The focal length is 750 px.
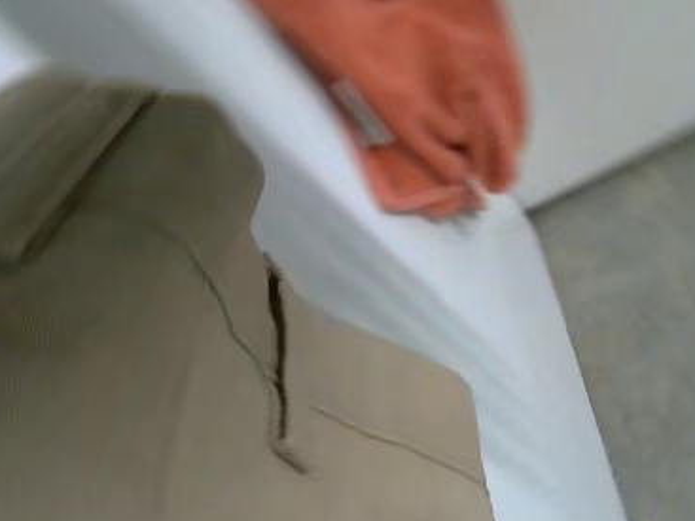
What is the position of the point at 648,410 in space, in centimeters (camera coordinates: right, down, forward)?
(27.8, 13.7, 71.1)

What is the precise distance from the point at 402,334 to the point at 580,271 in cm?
46.9

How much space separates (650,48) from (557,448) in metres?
0.425

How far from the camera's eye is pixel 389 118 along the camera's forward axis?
18.99 inches

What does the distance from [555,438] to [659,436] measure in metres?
0.160

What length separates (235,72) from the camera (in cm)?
40.4

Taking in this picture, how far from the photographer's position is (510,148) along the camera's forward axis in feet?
1.805

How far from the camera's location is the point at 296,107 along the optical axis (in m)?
0.439

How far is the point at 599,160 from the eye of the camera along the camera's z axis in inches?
33.93

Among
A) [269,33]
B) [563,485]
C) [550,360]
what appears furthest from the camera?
[550,360]

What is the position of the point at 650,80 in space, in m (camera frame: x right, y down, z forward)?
(0.318, -0.190, 0.784)

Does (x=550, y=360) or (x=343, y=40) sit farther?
(x=550, y=360)

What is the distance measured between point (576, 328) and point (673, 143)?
24.6 cm

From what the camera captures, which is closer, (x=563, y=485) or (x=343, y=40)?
(x=343, y=40)

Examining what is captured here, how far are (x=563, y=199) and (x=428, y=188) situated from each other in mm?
435

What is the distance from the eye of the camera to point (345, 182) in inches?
17.83

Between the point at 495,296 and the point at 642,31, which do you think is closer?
the point at 495,296

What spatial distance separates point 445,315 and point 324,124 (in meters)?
0.149

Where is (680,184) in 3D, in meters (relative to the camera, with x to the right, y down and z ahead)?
(0.361, -0.083, 0.818)

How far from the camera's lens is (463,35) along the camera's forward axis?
0.532m

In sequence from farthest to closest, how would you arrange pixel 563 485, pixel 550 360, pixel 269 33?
pixel 550 360 → pixel 563 485 → pixel 269 33

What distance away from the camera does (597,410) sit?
2.427 feet

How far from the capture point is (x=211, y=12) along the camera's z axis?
411 millimetres
